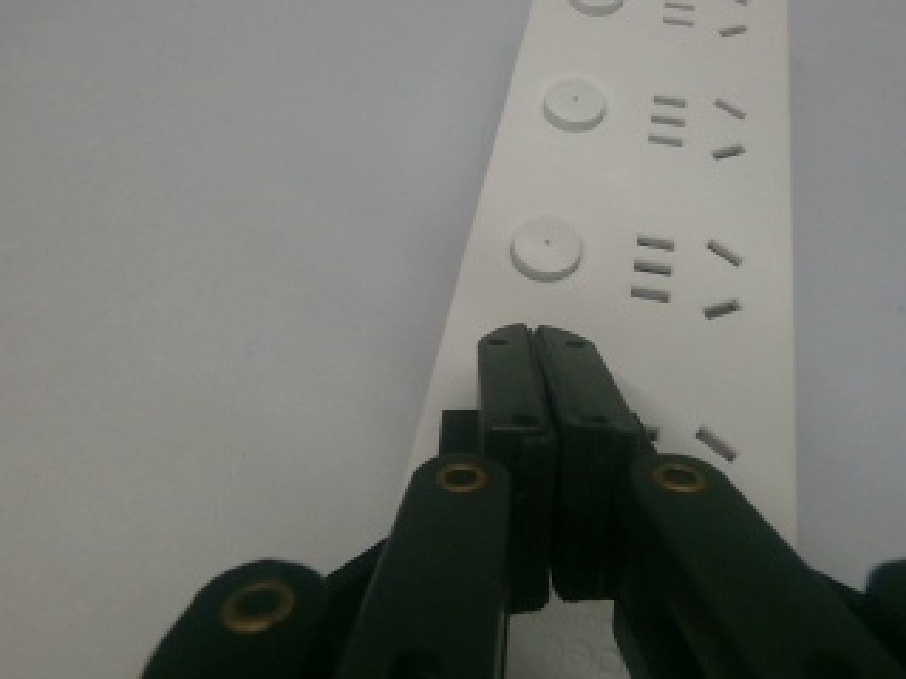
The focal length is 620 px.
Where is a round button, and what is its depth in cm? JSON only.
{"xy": [550, 247], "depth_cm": 13.2}
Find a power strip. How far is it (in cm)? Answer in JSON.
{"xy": [629, 250], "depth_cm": 13.4}
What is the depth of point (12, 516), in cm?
13.8
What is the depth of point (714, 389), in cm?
11.8
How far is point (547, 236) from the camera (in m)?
0.133
